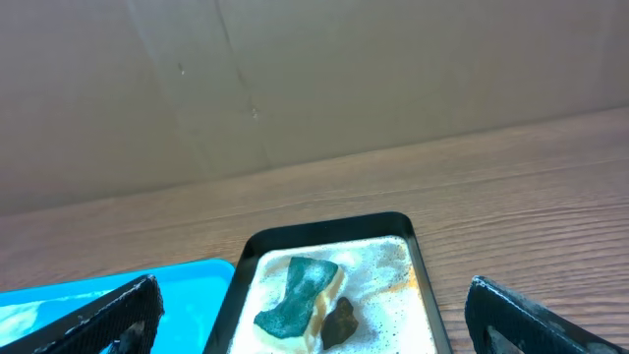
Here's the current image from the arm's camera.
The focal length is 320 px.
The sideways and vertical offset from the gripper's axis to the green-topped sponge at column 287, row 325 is 0.8 in left and 6.0 in down.
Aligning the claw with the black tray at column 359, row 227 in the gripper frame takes 2.1 in right and 5.3 in down.
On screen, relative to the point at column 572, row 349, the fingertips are higher.
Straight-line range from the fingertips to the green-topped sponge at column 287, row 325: 7.6 in.
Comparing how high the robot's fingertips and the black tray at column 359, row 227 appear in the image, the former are lower.
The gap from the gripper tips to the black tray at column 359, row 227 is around 11.0 in.
